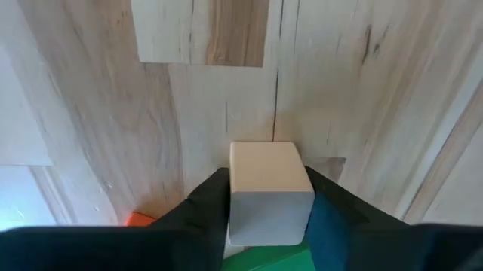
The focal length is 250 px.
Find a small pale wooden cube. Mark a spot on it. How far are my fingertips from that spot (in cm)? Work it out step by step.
Where the fingertips would meet: pixel (265, 180), depth ≈ 11.0 cm
Small pale wooden cube: pixel (271, 191), depth ≈ 8.2 cm
Ahead = object depth - fingertip depth = 8.2 - 11.0 = -2.8 cm
Right of the fingertips ≈ -0.1 cm
Down from the fingertips ≈ -0.1 cm
Total distance = √(ahead² + right² + down²) = √((-2.8)² + (-0.1)² + (-0.1)²) = 2.8 cm
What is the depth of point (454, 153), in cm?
11.7
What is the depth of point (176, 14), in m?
0.08
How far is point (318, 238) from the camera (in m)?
0.08
